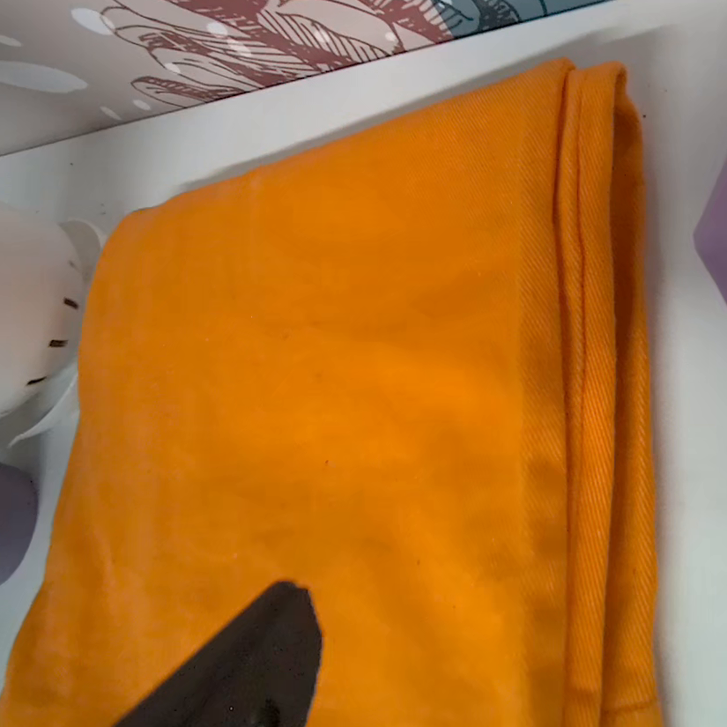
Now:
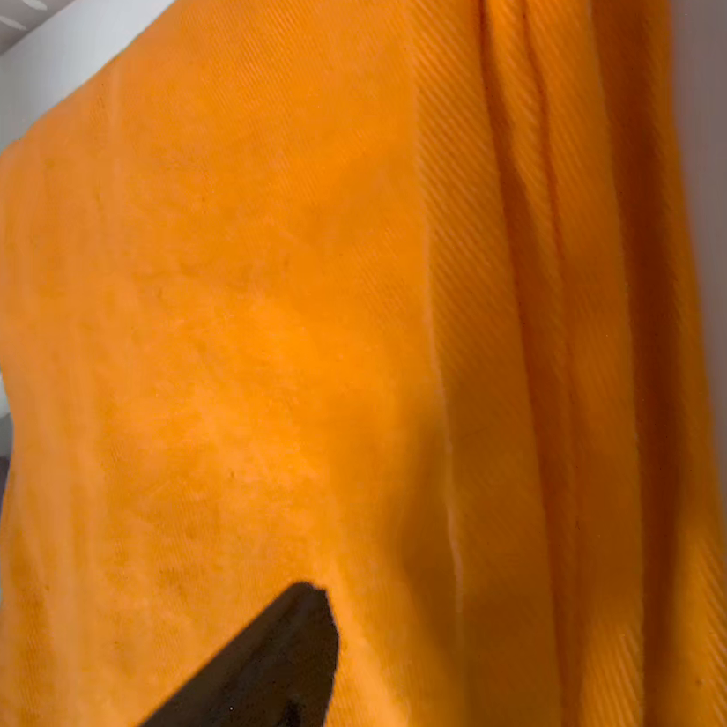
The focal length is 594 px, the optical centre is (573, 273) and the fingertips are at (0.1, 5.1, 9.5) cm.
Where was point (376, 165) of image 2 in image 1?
[482, 275]
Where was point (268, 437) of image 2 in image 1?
[368, 435]
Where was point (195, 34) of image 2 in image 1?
[338, 174]
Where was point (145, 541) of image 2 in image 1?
[240, 512]
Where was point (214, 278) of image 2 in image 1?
[338, 330]
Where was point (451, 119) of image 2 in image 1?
[538, 260]
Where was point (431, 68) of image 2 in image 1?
[530, 234]
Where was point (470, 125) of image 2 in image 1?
[547, 264]
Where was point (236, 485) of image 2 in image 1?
[329, 470]
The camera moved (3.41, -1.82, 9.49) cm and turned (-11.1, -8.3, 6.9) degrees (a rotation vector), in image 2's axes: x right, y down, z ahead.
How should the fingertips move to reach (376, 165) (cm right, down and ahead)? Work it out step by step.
Same point in image 1: (482, 275)
Lens distortion: small
With the camera's turn undone = (482, 275) rotated by (11.1, 8.3, -6.9) degrees = (562, 165)
Parallax in x = 562 − 376 = 186 px
Pixels from centre = 562 − 573 = -11 px
Depth = (focal length × move right − pixels from centre × move ahead) ÷ parallax = (594 × 3.41 − (-11) × 9.49) ÷ 186 = (2025.54 − (-104.39)) ÷ 186 = 2129.93 ÷ 186 = 11.5 cm
Right of the camera = (x − centre x) × depth ÷ focal length = (376 − 573) × 11.5 ÷ 594 = -3.8 cm
Down from the camera = (y − centre y) × depth ÷ focal length = (165 − 273) × 11.5 ÷ 594 = -2.1 cm
From the fingertips = (right, down, depth) − fingertips = (-3.8, -2.1, 11.5) − (0.1, 5.1, 9.5) = (-3.9, -7.2, 2.0) cm
Would closing now pinch that exact spot? no
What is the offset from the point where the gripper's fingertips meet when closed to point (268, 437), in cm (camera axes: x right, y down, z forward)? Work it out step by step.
Same point in image 1: (368, 435)
Lens distortion: small
With the camera's turn undone = (368, 435) rotated by (11.1, 8.3, -6.9) degrees = (478, 329)
Parallax in x = 478 − 268 = 210 px
Pixels from centre = 478 − 573 = -95 px
Depth = (focal length × move right − pixels from centre × move ahead) ÷ parallax = (594 × 3.41 − (-95) × 9.49) ÷ 210 = (2025.54 − (-901.55)) ÷ 210 = 2927.09 ÷ 210 = 13.9 cm
Right of the camera ≈ -7.1 cm
Down from the camera ≈ 3.6 cm
From the fingertips = (right, down, depth) − fingertips = (-7.1, 3.6, 13.9) − (0.1, 5.1, 9.5) = (-7.2, -1.5, 4.4) cm
Would closing now pinch that exact spot? no
